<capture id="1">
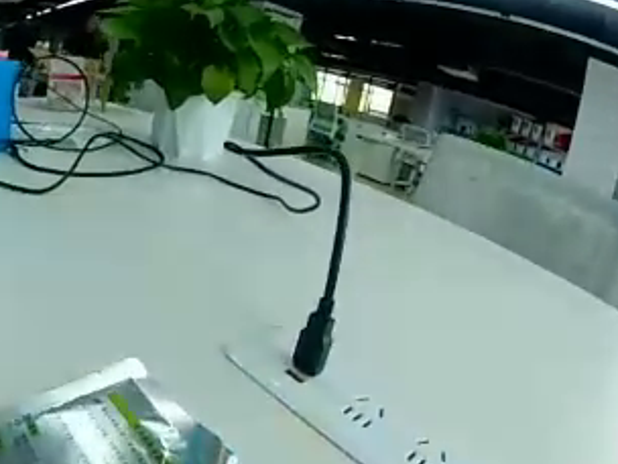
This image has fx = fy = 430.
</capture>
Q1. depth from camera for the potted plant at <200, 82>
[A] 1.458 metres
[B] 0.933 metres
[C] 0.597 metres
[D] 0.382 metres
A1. [C] 0.597 metres

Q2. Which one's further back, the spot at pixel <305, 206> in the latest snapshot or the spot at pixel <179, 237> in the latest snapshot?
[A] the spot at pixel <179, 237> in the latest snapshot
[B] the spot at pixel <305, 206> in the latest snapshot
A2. [B] the spot at pixel <305, 206> in the latest snapshot

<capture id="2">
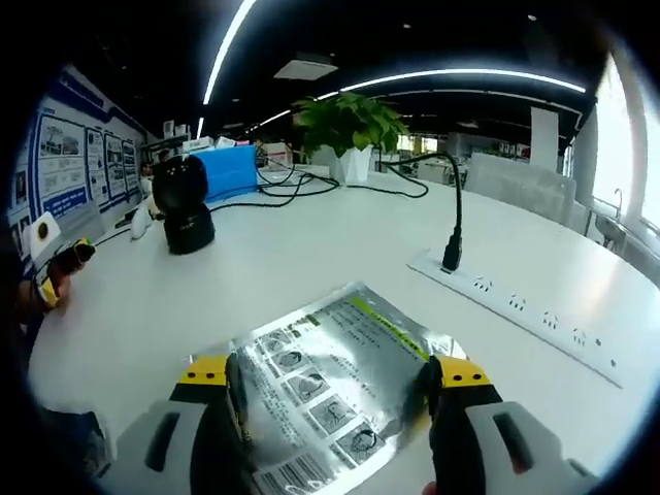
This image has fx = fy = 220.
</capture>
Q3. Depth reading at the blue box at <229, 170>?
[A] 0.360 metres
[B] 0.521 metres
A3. [B] 0.521 metres

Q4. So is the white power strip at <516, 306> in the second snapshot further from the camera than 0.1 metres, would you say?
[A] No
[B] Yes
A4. [B] Yes

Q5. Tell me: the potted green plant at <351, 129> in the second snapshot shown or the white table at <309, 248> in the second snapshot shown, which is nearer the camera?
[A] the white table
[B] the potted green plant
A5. [A] the white table

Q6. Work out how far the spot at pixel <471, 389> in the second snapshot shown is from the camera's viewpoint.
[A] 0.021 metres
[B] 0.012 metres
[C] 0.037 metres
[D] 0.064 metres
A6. [D] 0.064 metres

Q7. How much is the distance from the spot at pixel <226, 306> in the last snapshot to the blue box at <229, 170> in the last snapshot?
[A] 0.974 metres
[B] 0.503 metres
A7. [B] 0.503 metres

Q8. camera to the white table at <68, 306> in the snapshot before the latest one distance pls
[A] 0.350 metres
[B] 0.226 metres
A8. [B] 0.226 metres

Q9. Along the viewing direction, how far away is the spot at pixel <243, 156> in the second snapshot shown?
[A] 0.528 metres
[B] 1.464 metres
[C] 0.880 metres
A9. [A] 0.528 metres

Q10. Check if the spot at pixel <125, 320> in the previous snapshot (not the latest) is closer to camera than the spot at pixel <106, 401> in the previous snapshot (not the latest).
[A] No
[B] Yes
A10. [A] No

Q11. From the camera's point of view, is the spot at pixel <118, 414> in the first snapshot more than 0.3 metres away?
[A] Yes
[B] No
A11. [B] No

